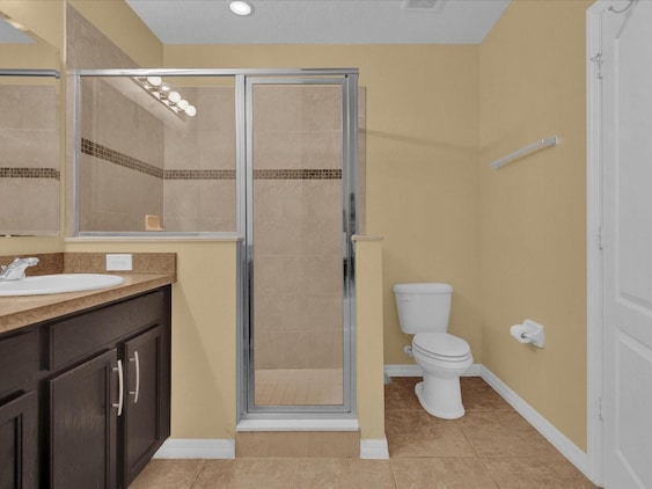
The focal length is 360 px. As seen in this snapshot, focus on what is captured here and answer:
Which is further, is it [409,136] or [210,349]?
[409,136]

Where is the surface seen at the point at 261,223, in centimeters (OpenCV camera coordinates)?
(-33, -11, 186)

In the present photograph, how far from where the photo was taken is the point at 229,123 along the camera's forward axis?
74.3 inches

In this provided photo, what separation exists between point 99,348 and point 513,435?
2016 millimetres

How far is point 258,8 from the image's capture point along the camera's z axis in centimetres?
235

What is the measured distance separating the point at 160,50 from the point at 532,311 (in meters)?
3.10

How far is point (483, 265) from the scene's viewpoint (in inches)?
106

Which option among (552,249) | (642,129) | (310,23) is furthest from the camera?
(310,23)

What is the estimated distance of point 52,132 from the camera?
1720mm

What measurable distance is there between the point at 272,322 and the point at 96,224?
3.43ft

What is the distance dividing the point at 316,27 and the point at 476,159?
1.50 m

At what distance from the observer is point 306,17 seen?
2.43 meters

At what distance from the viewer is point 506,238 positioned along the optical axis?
2.33 meters

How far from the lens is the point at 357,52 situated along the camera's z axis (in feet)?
9.00

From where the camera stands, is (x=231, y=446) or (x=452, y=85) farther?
(x=452, y=85)

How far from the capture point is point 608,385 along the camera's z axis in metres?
1.46

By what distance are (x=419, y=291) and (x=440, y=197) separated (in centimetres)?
75

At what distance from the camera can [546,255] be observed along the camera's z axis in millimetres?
1900

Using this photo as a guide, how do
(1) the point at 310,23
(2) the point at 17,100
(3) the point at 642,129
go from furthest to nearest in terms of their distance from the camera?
(1) the point at 310,23
(2) the point at 17,100
(3) the point at 642,129

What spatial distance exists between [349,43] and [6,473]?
2.92 metres

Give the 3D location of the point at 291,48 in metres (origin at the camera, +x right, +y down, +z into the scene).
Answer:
(-0.26, -1.49, 2.77)

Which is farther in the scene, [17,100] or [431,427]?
[431,427]

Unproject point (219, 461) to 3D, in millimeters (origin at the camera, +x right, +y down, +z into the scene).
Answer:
(-508, 1039, 1750)
